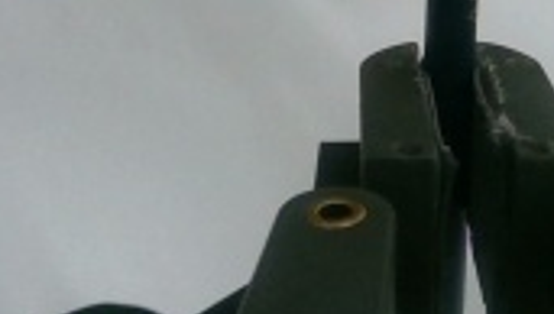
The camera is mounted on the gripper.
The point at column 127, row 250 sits 21.1 centimetres from the camera.
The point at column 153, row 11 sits 27.0 centimetres from the camera.
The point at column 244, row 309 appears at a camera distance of 6.2 centimetres.
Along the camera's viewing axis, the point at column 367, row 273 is 6.5 centimetres out.
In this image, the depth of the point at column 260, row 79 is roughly 26.1 centimetres.
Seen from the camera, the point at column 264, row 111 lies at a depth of 25.2 centimetres.
